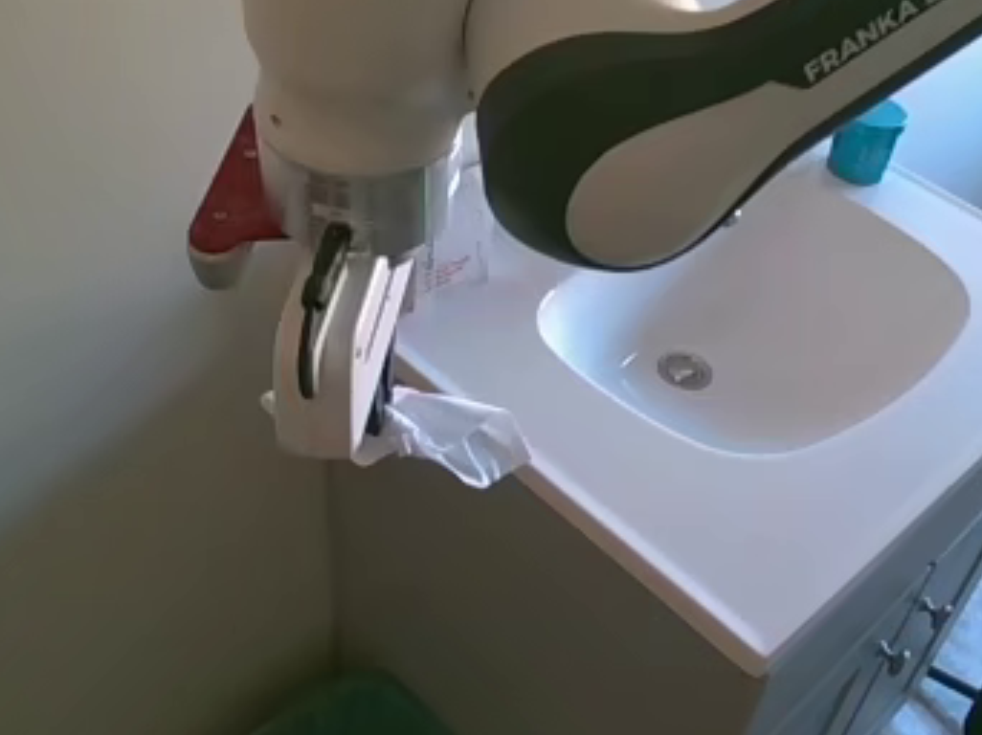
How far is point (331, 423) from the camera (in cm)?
51.1
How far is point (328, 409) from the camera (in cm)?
50.5
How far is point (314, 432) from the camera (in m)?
0.517
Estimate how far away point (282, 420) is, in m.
0.513
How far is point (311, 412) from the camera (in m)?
0.507
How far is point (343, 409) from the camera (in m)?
0.504
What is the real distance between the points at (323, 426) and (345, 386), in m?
0.029
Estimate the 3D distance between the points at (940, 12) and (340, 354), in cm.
27.3
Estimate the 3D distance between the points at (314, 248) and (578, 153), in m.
0.173
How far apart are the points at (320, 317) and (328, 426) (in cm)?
6.1
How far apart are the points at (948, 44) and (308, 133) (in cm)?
25.1
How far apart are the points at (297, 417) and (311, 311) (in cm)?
6.5
